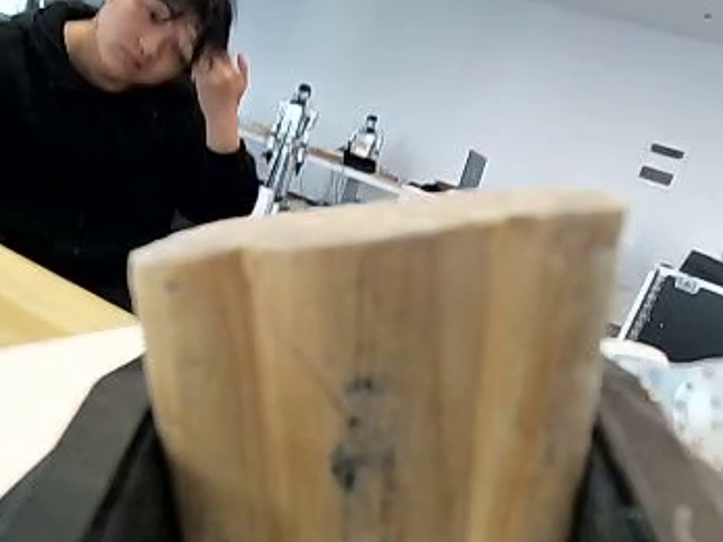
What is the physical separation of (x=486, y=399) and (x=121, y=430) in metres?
0.038

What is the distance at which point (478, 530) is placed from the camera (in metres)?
0.064

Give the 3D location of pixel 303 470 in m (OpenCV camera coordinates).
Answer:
(-0.006, 0.020, 0.063)

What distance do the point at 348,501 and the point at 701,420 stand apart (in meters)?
0.323

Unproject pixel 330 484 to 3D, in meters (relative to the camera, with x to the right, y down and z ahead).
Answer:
(-0.003, 0.022, 0.063)

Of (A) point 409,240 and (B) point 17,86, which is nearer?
(A) point 409,240

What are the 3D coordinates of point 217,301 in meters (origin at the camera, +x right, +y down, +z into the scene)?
(-0.014, 0.003, 0.061)

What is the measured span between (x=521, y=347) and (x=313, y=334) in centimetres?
2.0

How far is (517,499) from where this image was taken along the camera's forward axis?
6.3 cm

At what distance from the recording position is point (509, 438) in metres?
0.061

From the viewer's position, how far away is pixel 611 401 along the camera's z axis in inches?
2.72

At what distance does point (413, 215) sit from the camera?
0.197 ft

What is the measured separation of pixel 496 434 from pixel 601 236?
0.070 ft

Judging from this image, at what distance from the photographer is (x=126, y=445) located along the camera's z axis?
6.4 centimetres

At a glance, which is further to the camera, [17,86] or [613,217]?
[17,86]

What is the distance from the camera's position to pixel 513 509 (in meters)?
0.064

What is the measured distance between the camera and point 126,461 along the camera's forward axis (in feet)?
0.204

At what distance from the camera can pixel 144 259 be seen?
0.062 m
